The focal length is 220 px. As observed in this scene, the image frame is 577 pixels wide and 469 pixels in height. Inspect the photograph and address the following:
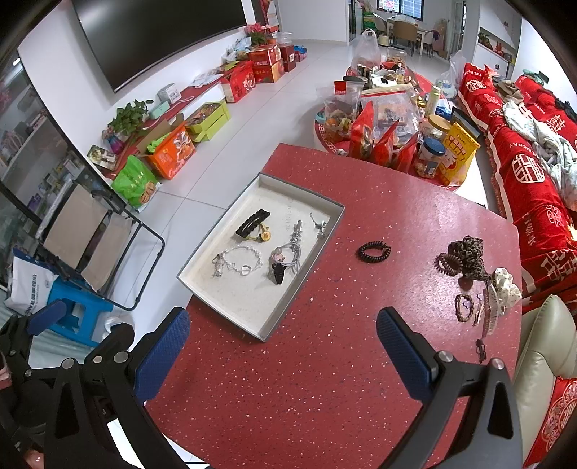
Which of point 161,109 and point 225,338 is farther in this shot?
point 161,109

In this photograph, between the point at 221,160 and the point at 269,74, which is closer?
the point at 221,160

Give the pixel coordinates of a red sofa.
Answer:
(533, 169)

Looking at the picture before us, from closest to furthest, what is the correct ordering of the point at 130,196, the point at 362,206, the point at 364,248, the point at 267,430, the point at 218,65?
the point at 267,430 → the point at 364,248 → the point at 362,206 → the point at 130,196 → the point at 218,65

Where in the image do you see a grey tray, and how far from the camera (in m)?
(330, 231), 0.430 m

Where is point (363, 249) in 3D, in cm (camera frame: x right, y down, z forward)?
(15.3, 0.7, 40.0)

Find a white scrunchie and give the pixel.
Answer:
(507, 284)

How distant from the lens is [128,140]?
49.46 inches

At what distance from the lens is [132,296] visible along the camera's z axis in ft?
3.379

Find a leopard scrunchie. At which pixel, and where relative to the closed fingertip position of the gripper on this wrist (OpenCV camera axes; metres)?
(467, 256), offset (0.372, -0.016, 0.204)

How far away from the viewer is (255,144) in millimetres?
1435

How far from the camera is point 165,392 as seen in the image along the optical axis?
319mm

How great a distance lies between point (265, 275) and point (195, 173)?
4.128ft

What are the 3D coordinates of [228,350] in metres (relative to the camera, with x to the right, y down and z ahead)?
(-0.095, 0.183, 0.352)

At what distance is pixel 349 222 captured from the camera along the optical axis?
17.25 inches

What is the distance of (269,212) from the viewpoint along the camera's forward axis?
1.529 feet

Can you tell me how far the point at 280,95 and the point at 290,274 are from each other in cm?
203.2

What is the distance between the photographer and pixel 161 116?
1342 mm

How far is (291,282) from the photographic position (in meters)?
0.393

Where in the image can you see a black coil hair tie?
(374, 251)

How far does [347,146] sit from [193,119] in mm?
1301

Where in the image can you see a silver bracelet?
[236,263]

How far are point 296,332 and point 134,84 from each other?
77.45 inches
